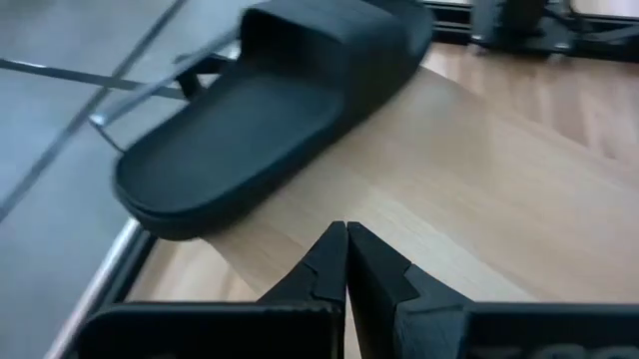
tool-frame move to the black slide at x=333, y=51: Left: 0.4 centimetres; up: 6.3 centimetres; forward: 9.6 centimetres
